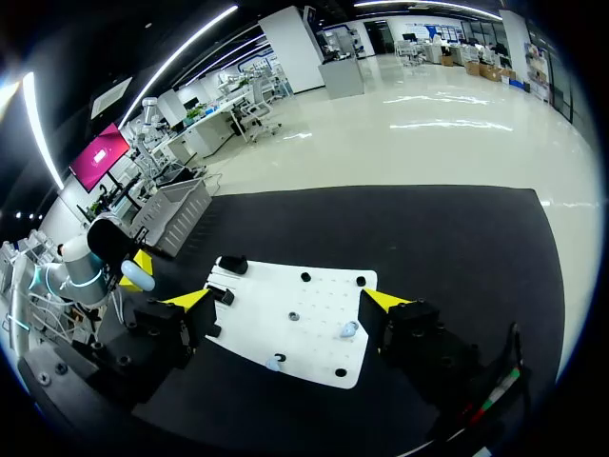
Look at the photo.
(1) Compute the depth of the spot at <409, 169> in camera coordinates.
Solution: 1.34 m
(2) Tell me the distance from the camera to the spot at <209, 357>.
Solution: 0.25 m
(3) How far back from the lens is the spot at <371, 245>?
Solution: 0.29 m
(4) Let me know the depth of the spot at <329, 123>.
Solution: 2.50 m
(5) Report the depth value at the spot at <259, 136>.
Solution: 3.14 m
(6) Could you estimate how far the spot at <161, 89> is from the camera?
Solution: 3.59 m
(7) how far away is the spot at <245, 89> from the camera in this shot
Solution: 3.22 m
